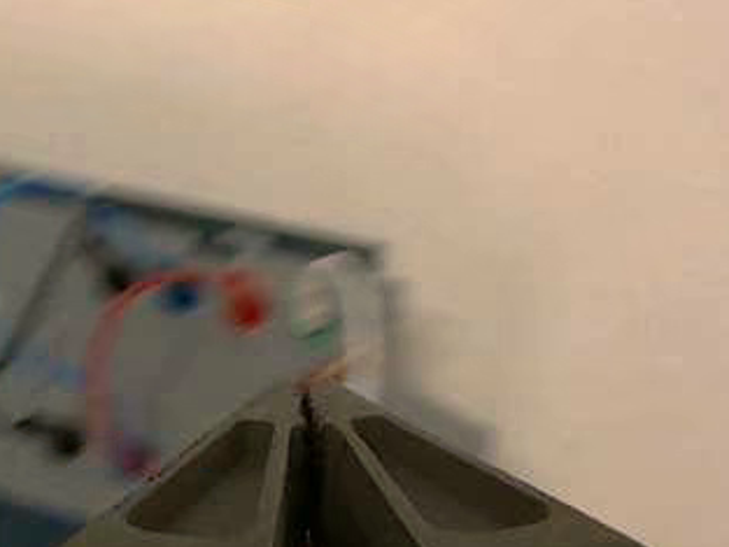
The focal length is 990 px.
- How far is point (599, 98) from where the picture was taken in cm?
- 44.7 cm.
- how far away is point (117, 112) from the camera in this shot
[cm]
- 44.7 cm.
- Looking at this photo, what's the depth of point (175, 96) in cm?
- 44.9 cm.
- Ranking point (192, 324) and point (620, 238) by distance from the camera, which comes out farther?
- Point (620, 238).
